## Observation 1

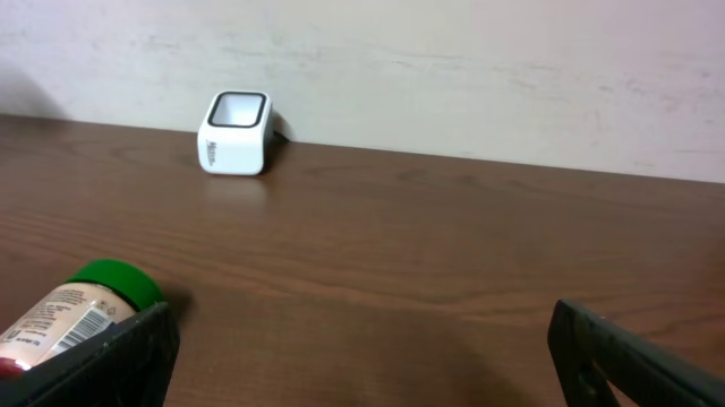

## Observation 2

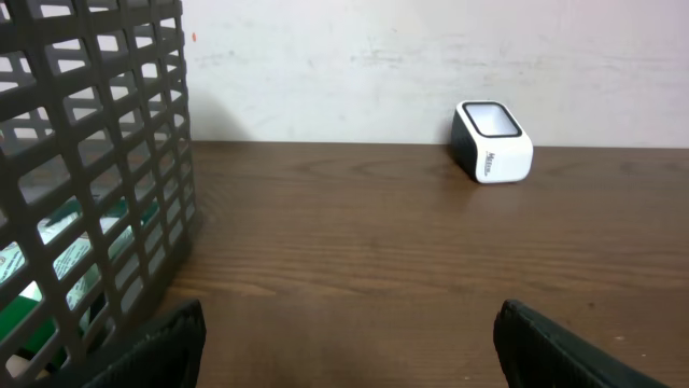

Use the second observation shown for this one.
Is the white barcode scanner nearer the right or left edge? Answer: right
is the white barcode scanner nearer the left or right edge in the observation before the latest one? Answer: left
